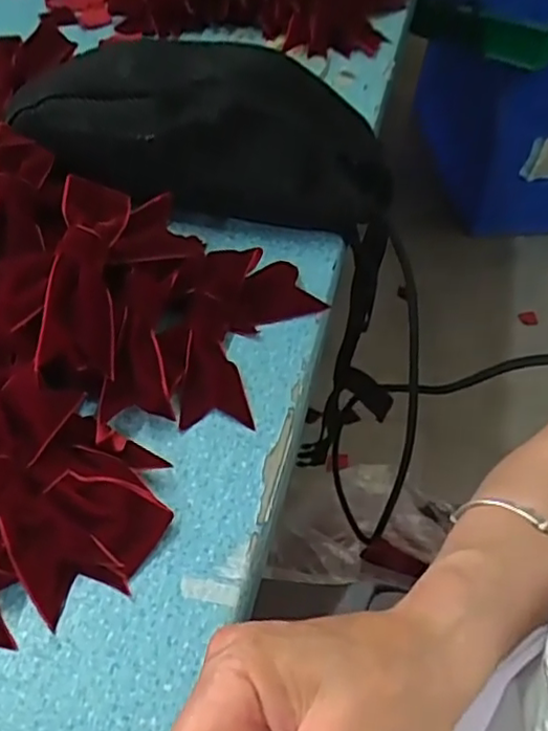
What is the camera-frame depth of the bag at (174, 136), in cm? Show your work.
Edge pixels: (6, 114), (391, 175)
Actual size across the view ≈ 27.7 cm
Size in the image = √((391 − 6)² + (175 − 114)²) = 390 px
Focal length ≈ 660 px
Distance = focal length × actual size / size in the image = 660 × 27.7 / 390 = 46.9 cm
